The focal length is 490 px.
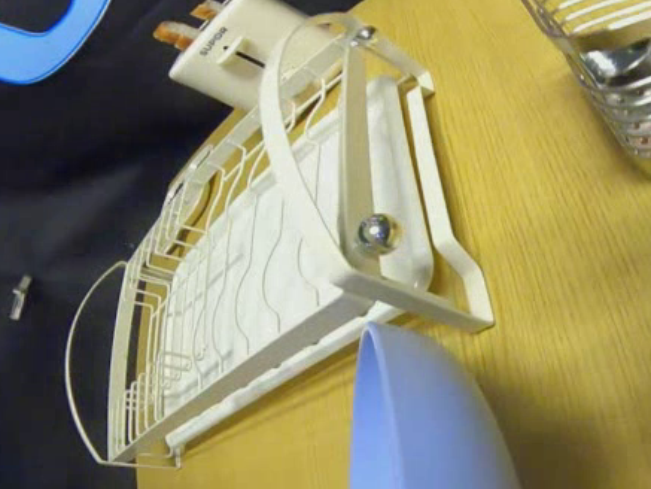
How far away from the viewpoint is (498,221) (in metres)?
0.251

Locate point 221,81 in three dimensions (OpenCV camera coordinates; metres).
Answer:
(-0.117, -0.188, 0.461)

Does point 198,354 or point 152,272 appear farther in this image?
point 152,272

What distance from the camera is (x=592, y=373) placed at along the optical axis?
171 mm

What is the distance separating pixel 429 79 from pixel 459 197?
13.8 cm

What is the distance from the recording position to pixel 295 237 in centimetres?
37.7

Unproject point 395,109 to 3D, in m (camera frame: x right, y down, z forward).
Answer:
(0.043, -0.114, 0.347)

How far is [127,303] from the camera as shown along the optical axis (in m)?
0.519

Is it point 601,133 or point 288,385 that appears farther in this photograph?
point 288,385

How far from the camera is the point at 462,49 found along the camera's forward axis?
36.4 centimetres

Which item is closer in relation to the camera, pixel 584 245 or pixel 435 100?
pixel 584 245

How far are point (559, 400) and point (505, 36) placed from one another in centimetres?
30.9

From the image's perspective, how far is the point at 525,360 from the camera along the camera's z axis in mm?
200

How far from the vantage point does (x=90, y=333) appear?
0.986 m

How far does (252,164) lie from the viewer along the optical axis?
1.811ft

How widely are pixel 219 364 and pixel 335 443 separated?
163 millimetres

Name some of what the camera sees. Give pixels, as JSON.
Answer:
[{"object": "white wire dish rack", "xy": [258, 248]}]

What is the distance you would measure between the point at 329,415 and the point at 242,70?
14.59 inches
